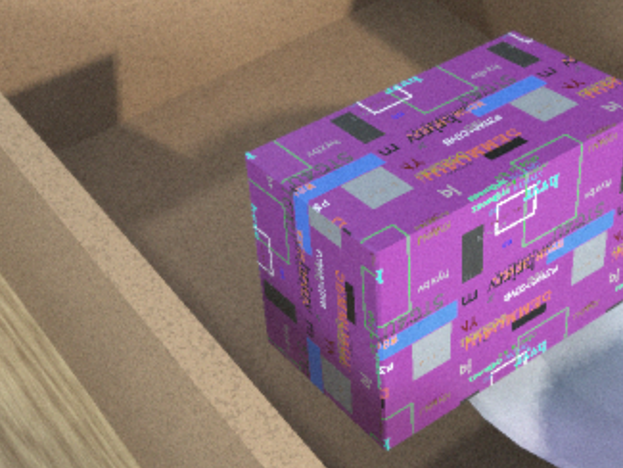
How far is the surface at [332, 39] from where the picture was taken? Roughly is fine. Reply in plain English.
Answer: I'd say 610 millimetres.
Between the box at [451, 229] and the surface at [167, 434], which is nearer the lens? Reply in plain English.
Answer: Should be the box at [451, 229].
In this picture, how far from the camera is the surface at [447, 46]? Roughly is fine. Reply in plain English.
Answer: Somewhere near 603 millimetres.
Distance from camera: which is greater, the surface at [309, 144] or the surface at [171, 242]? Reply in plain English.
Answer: The more distant is the surface at [171, 242].
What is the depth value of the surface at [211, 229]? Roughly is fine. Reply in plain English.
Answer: It's roughly 513 millimetres from the lens.
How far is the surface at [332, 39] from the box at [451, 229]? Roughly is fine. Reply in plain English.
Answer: approx 315 millimetres
